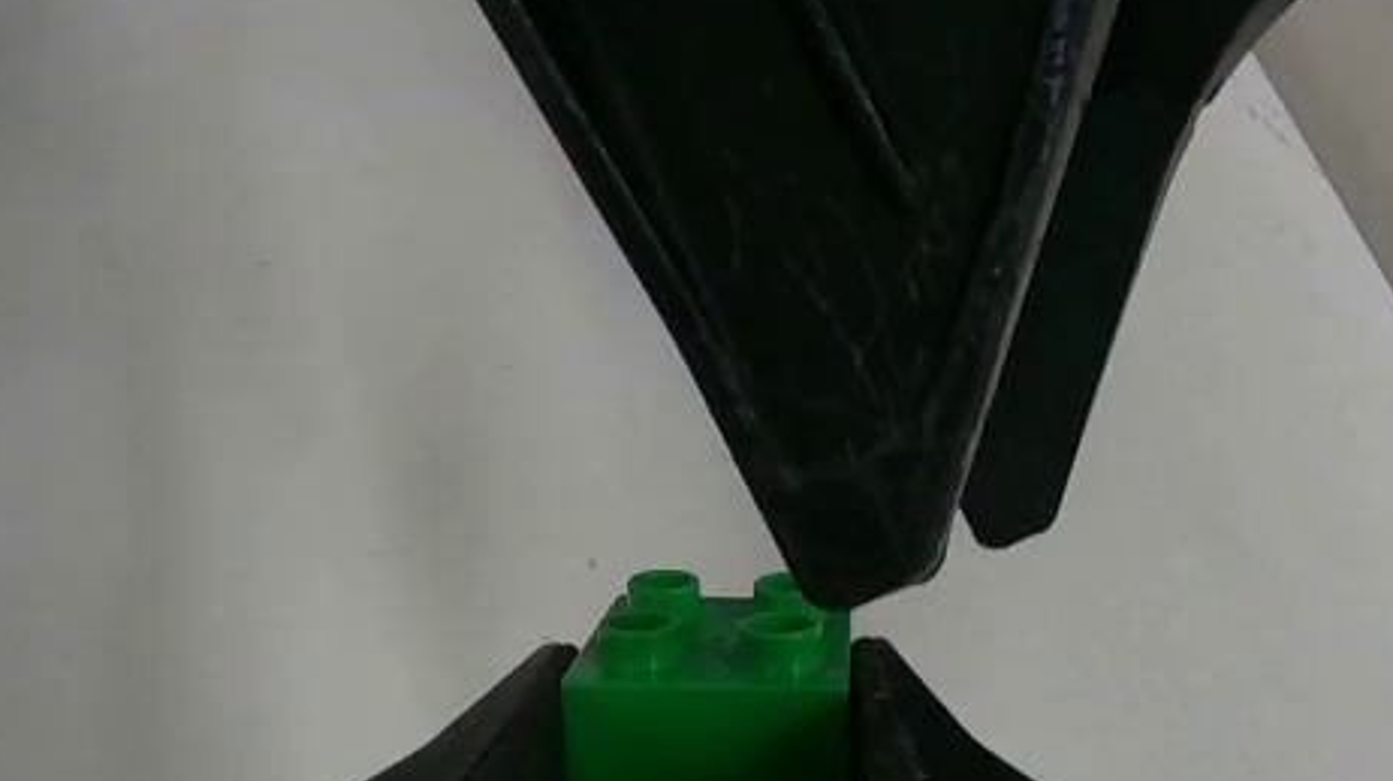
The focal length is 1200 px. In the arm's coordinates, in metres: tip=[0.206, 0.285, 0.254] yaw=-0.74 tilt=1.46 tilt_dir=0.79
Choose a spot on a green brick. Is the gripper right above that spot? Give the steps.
Green brick: at (704, 704)
Where the gripper would land: (717, 672)
Offset right in the image ≈ -0.006 m
Offset up in the image ≈ -0.012 m
Image right, in the arm's axes = (cos(yaw), sin(yaw)) = (cos(-0.74), sin(-0.74)) = (0.738, -0.674)
Image up, in the arm's axes = (-sin(yaw), cos(yaw)) = (0.674, 0.738)
Move = offset right × image right + offset up × image up = -0.006 × (0.738, -0.674) + (-0.012) × (0.674, 0.738) = (-0.013, -0.005) m
Target = tip + move = (0.206, 0.285) + (-0.013, -0.005) = (0.193, 0.280) m
Length of the move = √((-0.013)² + (-0.005)²) = 0.014 m
Lined up (within 0.02 m)? 0.014 < 0.02, so yes
